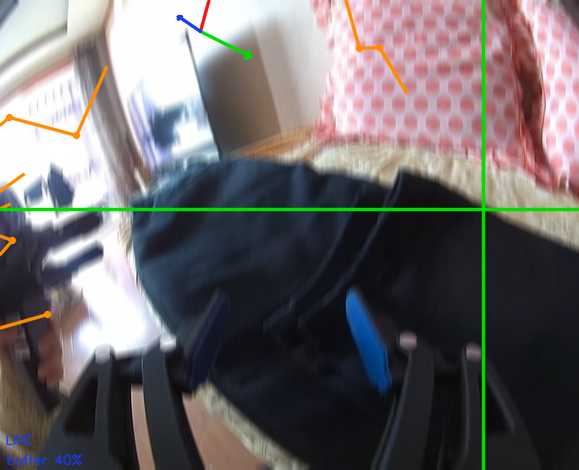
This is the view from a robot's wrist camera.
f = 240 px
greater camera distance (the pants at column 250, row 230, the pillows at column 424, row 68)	the pillows
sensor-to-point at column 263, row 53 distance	63 centimeters
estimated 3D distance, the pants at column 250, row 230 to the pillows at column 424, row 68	41 centimeters
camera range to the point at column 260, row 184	25 centimeters
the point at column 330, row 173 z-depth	22 centimeters
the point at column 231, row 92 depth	84 centimeters
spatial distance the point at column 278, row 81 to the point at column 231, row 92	27 centimeters
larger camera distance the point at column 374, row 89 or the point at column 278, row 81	the point at column 278, row 81
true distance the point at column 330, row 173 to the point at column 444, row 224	12 centimeters
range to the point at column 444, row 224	15 centimeters
